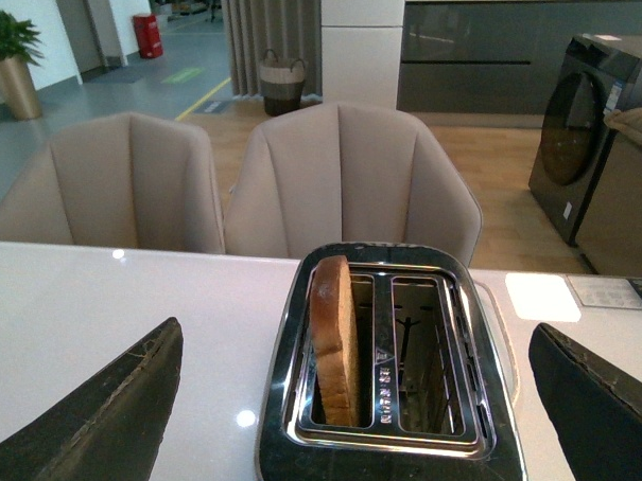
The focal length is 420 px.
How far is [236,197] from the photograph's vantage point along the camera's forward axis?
79.4 cm

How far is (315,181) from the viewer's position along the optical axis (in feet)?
2.80

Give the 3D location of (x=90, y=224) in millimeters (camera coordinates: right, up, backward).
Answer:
(-482, 34, -877)

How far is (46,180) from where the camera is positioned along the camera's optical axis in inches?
33.32

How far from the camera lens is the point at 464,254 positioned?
0.84m

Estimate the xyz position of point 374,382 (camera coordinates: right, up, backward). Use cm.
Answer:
(3.3, -9.0, -26.6)

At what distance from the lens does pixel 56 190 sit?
858 mm

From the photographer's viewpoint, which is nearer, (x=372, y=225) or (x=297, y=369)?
(x=297, y=369)

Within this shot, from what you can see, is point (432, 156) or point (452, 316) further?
point (432, 156)

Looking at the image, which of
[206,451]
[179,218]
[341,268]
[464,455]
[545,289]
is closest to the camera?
[464,455]

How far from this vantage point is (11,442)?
6.3 centimetres

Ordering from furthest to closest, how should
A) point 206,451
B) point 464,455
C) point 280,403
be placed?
point 206,451
point 280,403
point 464,455

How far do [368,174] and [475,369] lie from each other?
0.62 metres

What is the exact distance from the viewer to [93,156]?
850mm

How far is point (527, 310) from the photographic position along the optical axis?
60.6 cm

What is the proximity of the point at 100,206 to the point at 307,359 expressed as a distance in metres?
0.75

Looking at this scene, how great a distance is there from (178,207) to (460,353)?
0.66 m

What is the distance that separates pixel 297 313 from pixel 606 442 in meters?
0.26

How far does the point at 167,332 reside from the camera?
9.2 centimetres

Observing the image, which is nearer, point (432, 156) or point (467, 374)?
point (467, 374)

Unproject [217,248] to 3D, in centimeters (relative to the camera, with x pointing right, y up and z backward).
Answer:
(-18.9, -1.5, -76.9)

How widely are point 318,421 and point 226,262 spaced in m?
0.50
